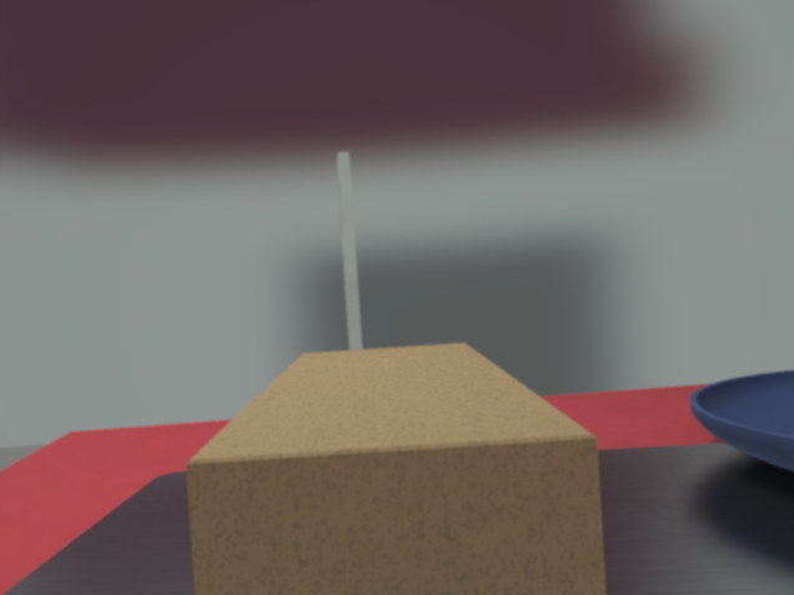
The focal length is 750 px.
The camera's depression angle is 1 degree.
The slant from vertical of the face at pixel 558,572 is 0 degrees.
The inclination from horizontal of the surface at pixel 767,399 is 35 degrees.
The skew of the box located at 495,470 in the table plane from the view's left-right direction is 89 degrees.
